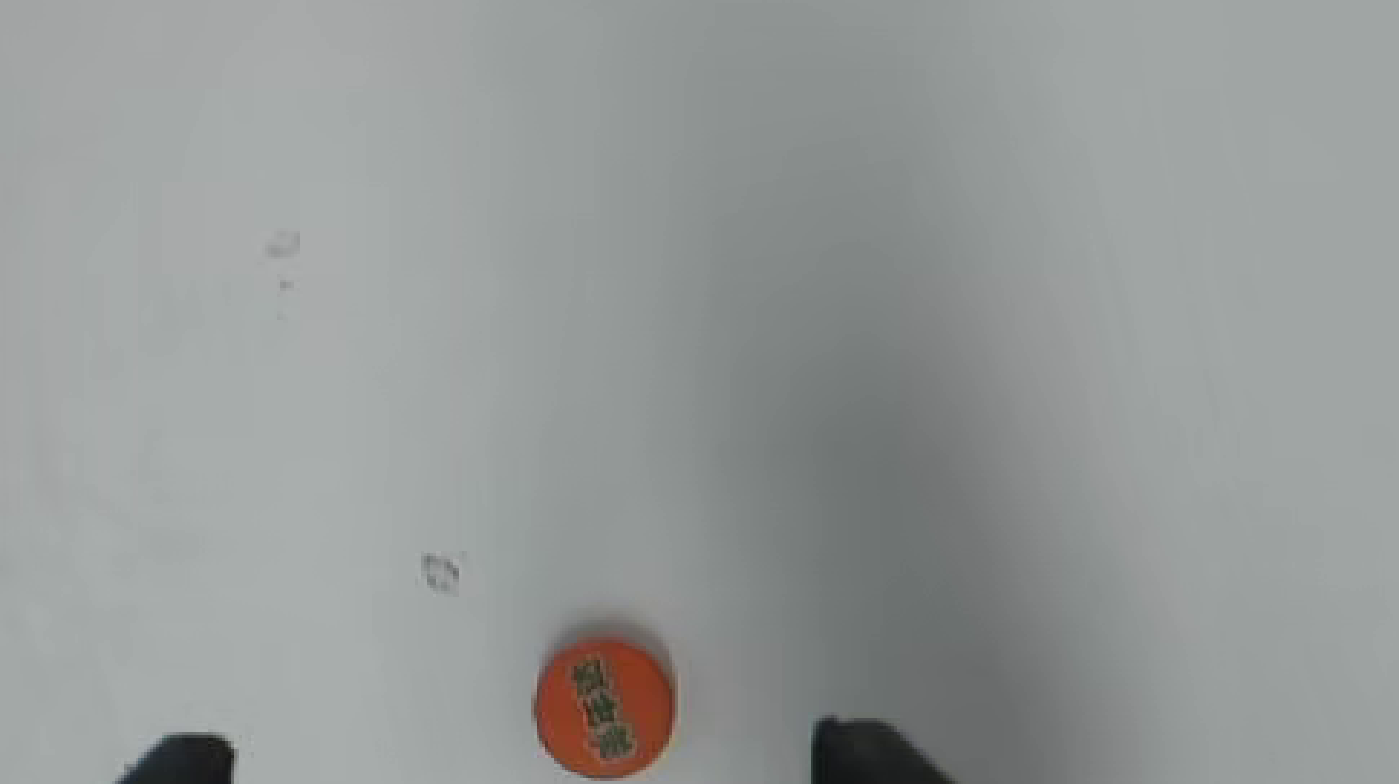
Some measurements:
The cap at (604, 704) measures 2.8cm across.
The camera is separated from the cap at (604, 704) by 27.5cm.
